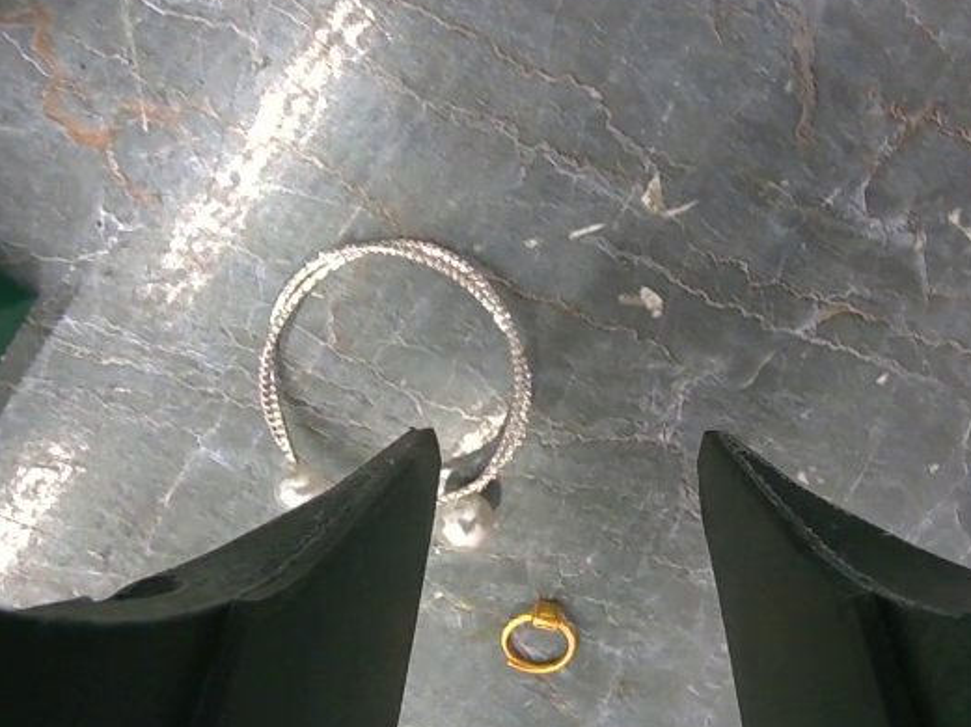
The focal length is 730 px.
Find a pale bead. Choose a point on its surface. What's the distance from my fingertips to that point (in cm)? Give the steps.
Where the fingertips would meet: pixel (567, 448), depth ≈ 14.9 cm
Pale bead: pixel (464, 521), depth ≈ 18.3 cm
Ahead = object depth - fingertip depth = 18.3 - 14.9 = 3.4 cm
Right of the fingertips ≈ -2.6 cm
Down from the fingertips ≈ 2.3 cm
Total distance = sqrt(ahead^2 + right^2 + down^2) = sqrt(3.4^2 + (-2.6)^2 + 2.3^2) = 4.9 cm
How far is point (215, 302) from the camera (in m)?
0.177
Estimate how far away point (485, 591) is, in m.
0.204
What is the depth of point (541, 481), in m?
0.194
